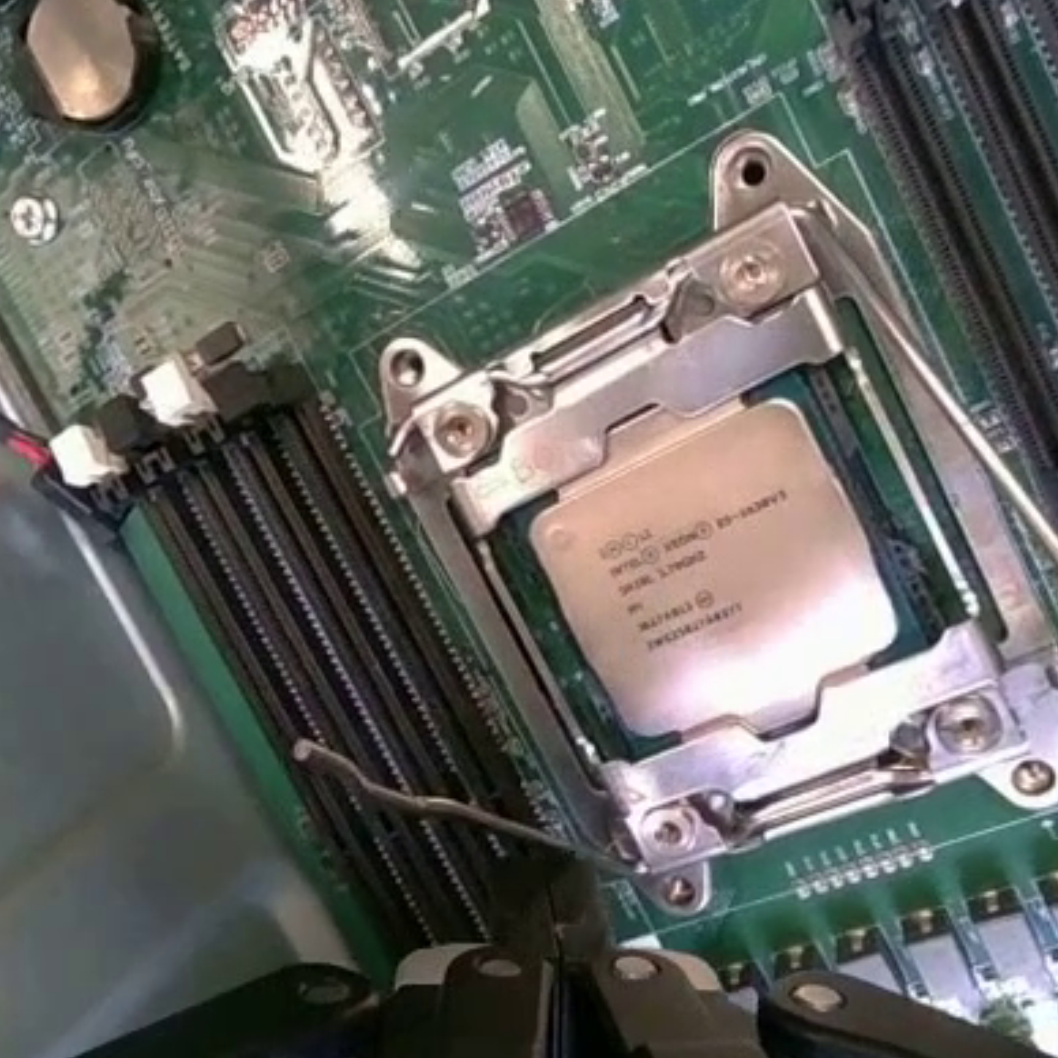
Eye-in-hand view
Determine whether the cpu is narrower than 9 centimeters. Answer yes or no.
Yes
How far from the cpu located at column 743, row 598 is the green motherboard located at column 214, row 219?
About 10.1 centimeters
